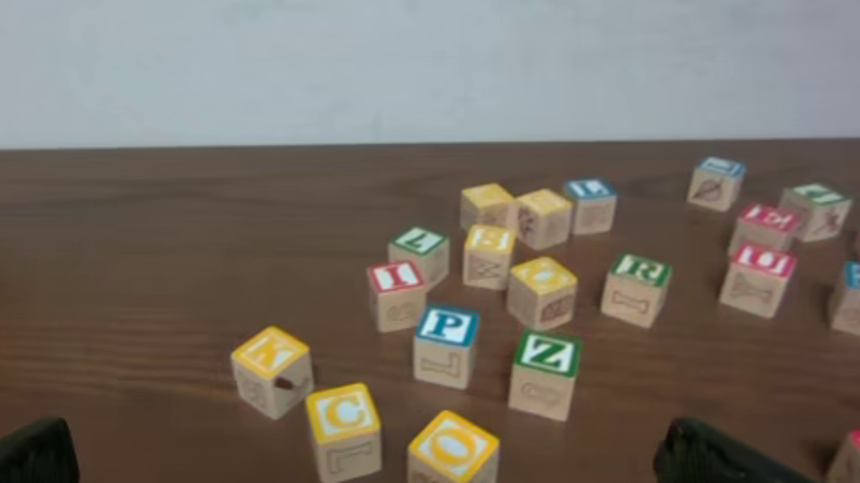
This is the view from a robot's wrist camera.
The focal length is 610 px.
Question: How far is the yellow block seen at (267,353) from where the picture was taken? (in cm) No need to be exact. Number only.
Answer: 32

Question: so is the yellow block seen at (267,353) left of the tool tip or what
True or false?
Answer: true

